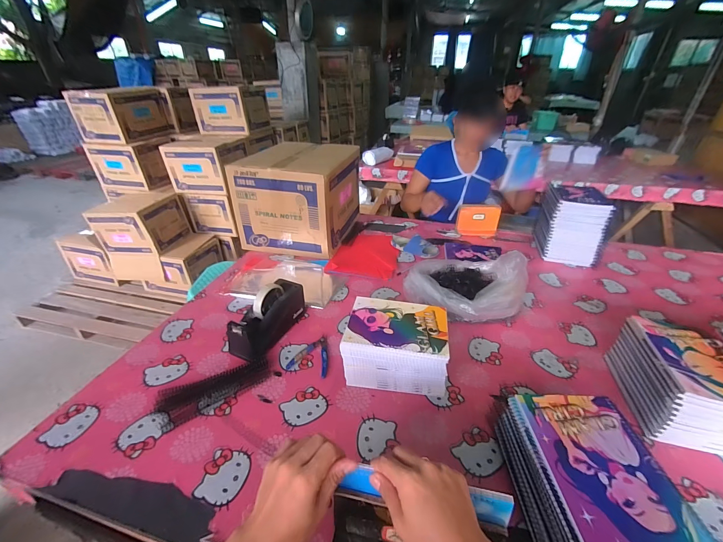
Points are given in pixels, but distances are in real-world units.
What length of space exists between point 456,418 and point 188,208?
2369mm

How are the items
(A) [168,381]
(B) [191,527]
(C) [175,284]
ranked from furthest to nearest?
(C) [175,284] > (A) [168,381] > (B) [191,527]

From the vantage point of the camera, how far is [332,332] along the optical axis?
770mm

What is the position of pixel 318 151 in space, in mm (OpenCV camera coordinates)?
(-152, -425, 1114)

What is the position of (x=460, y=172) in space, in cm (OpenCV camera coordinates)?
(44.2, -44.0, 139.1)

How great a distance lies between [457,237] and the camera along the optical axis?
1278 mm

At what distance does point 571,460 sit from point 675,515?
106 millimetres

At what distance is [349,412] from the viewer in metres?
0.594

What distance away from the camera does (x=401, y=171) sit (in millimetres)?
2284

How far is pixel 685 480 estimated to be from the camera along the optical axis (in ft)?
1.649

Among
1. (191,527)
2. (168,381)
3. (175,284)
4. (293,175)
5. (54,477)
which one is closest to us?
(191,527)

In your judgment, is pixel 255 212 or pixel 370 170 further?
pixel 370 170

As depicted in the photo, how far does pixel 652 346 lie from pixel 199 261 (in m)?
2.382

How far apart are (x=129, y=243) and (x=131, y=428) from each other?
1.993 metres

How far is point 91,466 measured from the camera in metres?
0.509

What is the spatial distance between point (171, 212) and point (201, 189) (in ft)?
0.839

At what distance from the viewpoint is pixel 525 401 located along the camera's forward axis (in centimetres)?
49.1

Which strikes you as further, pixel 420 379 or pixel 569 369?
pixel 569 369

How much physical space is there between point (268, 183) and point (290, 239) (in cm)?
20.1

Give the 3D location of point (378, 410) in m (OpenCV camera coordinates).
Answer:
(0.033, 0.267, 0.598)

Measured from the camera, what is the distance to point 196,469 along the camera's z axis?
503 millimetres

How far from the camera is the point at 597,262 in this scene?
1.069 metres

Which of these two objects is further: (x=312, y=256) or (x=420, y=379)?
(x=312, y=256)
